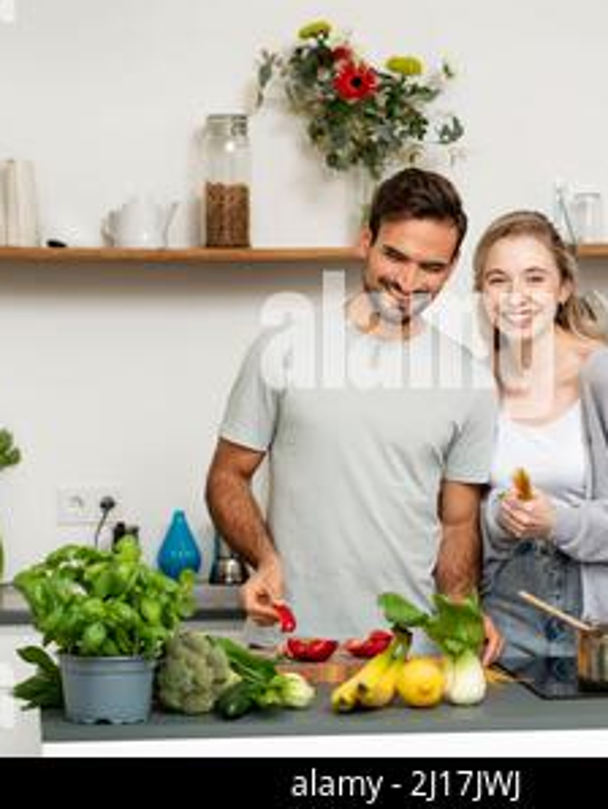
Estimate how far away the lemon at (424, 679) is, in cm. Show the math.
Edge pixels: (421, 656), (421, 708)
Actual size ≈ 7.5 cm
Apparent size = 708 − 656 = 52 px
Focal length ≈ 1900 px
Distance from the camera = focal length × actual size / apparent size = 1900 × 7.5 / 52 = 274.0 cm
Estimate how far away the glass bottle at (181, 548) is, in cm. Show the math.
Edge pixels: (178, 509), (178, 579)
Actual size ≈ 16.7 cm
Apparent size = 579 − 509 = 70 px
Distance from the camera = focal length × actual size / apparent size = 1900 × 16.7 / 70 = 453.3 cm
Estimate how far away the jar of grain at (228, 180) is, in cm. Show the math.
Edge pixels: (226, 112), (226, 248)
Actual size ≈ 32.8 cm
Apparent size = 248 − 112 = 136 px
Distance from the camera = focal length × actual size / apparent size = 1900 × 32.8 / 136 = 458.2 cm
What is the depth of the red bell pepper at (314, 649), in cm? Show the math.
Edge pixels: (283, 649), (336, 652)
Actual size ≈ 8.5 cm
Apparent size = √((336 − 283)² + (652 − 649)²) = 53 px
Distance from the camera = focal length × actual size / apparent size = 1900 × 8.5 / 53 = 304.7 cm
